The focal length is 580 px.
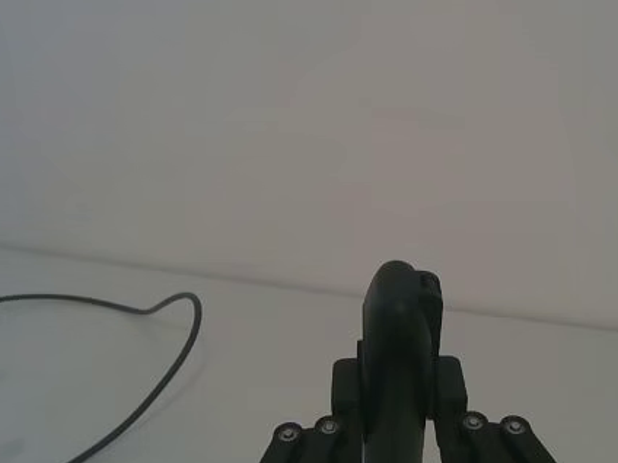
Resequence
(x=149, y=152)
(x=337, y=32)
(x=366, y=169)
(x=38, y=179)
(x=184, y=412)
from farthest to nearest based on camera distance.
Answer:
(x=38, y=179) > (x=149, y=152) > (x=366, y=169) > (x=337, y=32) > (x=184, y=412)

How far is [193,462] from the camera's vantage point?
0.324m

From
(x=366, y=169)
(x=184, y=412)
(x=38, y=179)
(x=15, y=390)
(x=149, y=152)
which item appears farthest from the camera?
(x=38, y=179)

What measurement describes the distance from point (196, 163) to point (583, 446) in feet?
1.347

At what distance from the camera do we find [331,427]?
146mm

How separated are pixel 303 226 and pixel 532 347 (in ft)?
0.769

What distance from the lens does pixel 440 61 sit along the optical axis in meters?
0.443

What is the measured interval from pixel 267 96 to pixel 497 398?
31.2 cm

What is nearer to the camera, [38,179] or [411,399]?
[411,399]

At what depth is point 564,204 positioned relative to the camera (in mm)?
449

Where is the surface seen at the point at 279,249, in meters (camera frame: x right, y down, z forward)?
(-0.028, 0.018, 0.567)

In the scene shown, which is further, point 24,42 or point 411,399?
point 24,42

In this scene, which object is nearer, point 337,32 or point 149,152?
point 337,32

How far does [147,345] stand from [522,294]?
318 millimetres

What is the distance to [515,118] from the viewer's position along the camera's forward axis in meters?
0.438

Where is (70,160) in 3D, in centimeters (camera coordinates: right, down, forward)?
(-23.9, -7.0, 61.4)

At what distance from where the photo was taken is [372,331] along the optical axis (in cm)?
15.1

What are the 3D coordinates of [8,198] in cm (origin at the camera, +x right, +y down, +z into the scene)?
(-32.5, -3.4, 66.5)

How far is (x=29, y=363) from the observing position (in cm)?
43.1

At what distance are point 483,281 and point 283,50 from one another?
26.3 cm

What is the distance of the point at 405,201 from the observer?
50.0cm

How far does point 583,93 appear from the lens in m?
0.412

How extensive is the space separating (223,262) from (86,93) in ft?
0.668
